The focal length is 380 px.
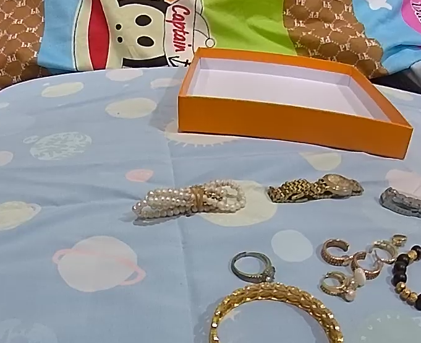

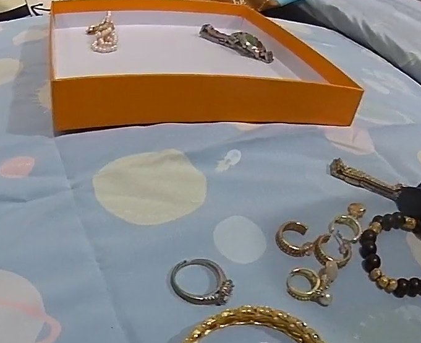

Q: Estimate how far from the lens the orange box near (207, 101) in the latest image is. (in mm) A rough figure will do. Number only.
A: 225
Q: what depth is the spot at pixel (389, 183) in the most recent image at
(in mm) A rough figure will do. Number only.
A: 228
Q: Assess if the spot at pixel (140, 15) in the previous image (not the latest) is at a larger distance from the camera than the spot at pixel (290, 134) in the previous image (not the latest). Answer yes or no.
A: Yes.
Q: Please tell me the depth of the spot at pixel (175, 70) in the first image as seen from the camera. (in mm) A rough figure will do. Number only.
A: 496
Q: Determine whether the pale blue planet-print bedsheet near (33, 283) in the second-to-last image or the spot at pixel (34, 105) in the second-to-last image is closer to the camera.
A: pale blue planet-print bedsheet near (33, 283) in the second-to-last image
